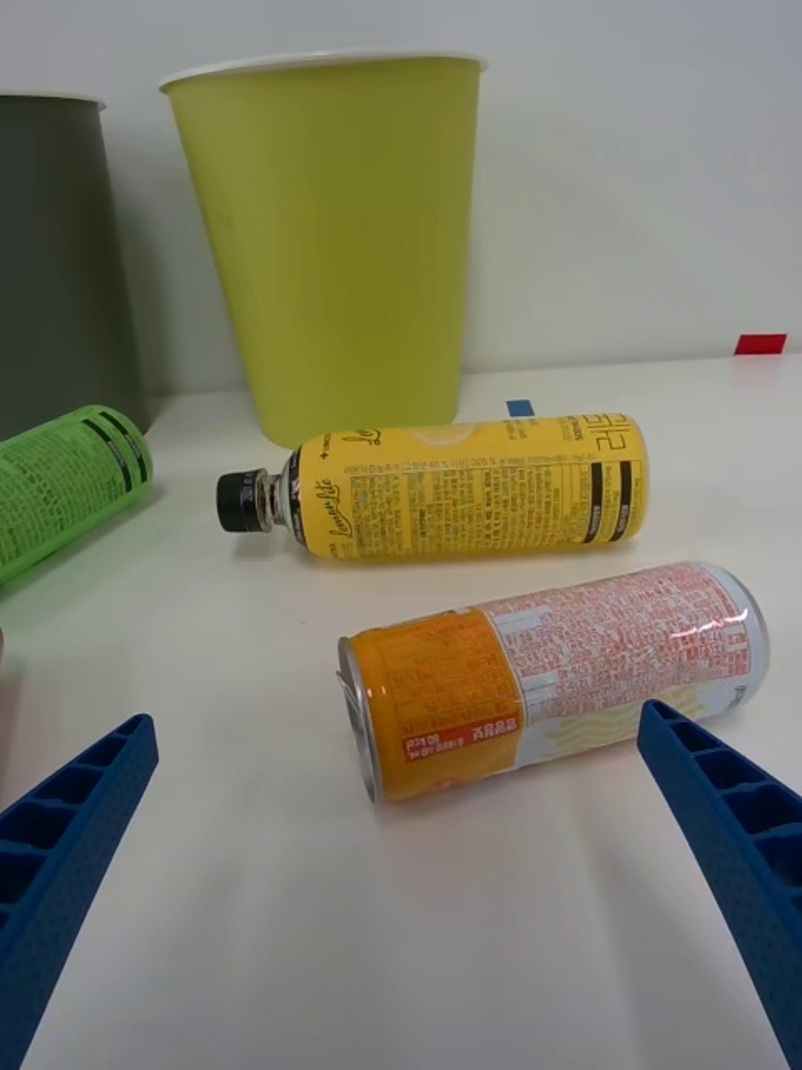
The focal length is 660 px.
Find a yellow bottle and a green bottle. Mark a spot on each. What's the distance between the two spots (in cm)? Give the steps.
Yellow bottle: at (450, 489), depth ≈ 30.1 cm
Green bottle: at (69, 485), depth ≈ 34.9 cm
Offset in the image plane ≈ 20.0 cm
Depth offset = 34.9 - 30.1 = 4.8 cm
Straight-line distance = √(offset in the image plane² + depth offset²) = √(20.0² + 4.8²) = 20.6 cm
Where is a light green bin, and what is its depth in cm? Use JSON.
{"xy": [345, 253], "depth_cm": 39.3}
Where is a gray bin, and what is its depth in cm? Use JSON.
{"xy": [57, 253], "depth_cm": 42.5}
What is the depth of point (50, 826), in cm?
11.3
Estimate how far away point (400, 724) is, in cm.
18.2
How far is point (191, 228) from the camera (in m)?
0.539
